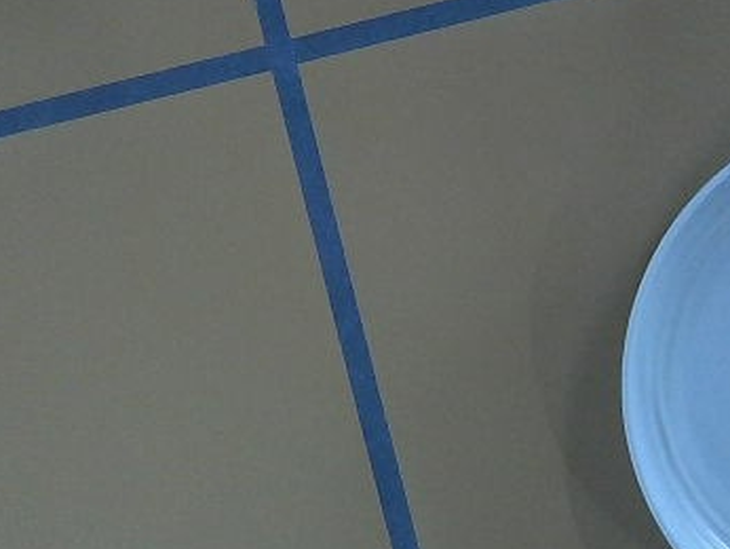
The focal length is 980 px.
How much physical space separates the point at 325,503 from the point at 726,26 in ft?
0.77

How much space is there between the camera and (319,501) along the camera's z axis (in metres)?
0.37

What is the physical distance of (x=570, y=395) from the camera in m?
0.37

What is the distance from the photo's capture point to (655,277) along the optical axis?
0.36 meters

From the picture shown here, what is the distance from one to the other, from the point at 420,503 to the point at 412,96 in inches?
6.02

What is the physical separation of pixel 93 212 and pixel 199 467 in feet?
0.34

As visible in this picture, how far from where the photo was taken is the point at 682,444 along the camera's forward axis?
0.36m

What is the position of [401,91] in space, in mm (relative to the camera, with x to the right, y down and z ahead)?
(14, -69, 365)

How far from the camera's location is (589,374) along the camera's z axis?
37.0cm

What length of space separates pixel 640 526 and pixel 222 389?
166 millimetres

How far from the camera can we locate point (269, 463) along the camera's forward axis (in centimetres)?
37.2

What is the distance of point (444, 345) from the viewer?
0.37 meters

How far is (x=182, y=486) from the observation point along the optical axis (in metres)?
0.37

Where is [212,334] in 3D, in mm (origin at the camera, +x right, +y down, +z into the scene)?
(-57, 22, 370)

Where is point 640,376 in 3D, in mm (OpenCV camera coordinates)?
(101, 37, 358)

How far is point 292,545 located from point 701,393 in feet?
0.53

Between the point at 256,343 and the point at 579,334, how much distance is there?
0.398 ft

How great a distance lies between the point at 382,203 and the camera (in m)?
0.37
